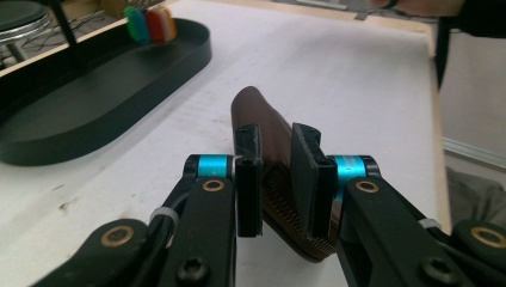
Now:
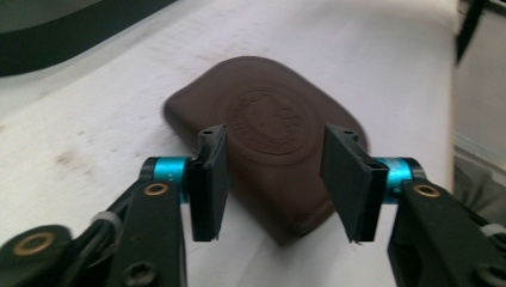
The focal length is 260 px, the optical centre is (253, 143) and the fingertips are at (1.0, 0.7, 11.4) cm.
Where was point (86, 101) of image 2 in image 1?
[134, 169]
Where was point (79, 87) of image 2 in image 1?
[127, 159]
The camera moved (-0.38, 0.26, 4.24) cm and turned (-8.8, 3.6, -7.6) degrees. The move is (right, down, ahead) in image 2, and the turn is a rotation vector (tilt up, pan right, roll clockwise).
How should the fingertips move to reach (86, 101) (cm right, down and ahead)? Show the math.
Match in image 1: (134, 169)
Lens distortion: small
With the camera's turn undone = (134, 169) rotated by (8.8, -3.6, 7.6) degrees = (114, 112)
Shift in x = 114 − 86 = 28 px
Pixels from centre = 114 − 253 = -139 px
Depth = (focal length × move right − pixels from centre × move ahead) ÷ shift = (260 × (-0.38) − (-139) × 4.24) ÷ 28 = (-98.8 − (-589.36)) ÷ 28 = 490.56 ÷ 28 = 17.5 cm
Right of the camera = (x − centre x) × depth ÷ focal length = (86 − 253) × 17.5 ÷ 260 = -11.2 cm
Down from the camera = (y − centre y) × depth ÷ focal length = (101 − 143) × 17.5 ÷ 260 = -2.8 cm
Offset = (right, down, depth) − fingertips = (-11.2, -2.8, 17.5) − (1.0, 0.7, 11.4) = (-12.2, -3.5, 6.1) cm
Would the fingertips close on that exact spot? no
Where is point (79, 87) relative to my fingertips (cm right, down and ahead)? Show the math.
Match in image 1: (127, 159)
Lens distortion: small
With the camera's turn undone = (127, 159) rotated by (8.8, -3.6, 7.6) degrees = (107, 100)
Shift in x = 107 − 79 = 28 px
Pixels from centre = 107 − 253 = -146 px
Depth = (focal length × move right − pixels from centre × move ahead) ÷ shift = (260 × (-0.38) − (-146) × 4.24) ÷ 28 = (-98.8 − (-619.04)) ÷ 28 = 520.24 ÷ 28 = 18.6 cm
Right of the camera ≈ -12.6 cm
Down from the camera ≈ -4.0 cm
Offset = (right, down, depth) − fingertips = (-12.6, -4.0, 18.6) − (1.0, 0.7, 11.4) = (-13.6, -4.7, 7.2) cm
Would the fingertips close on that exact spot? no
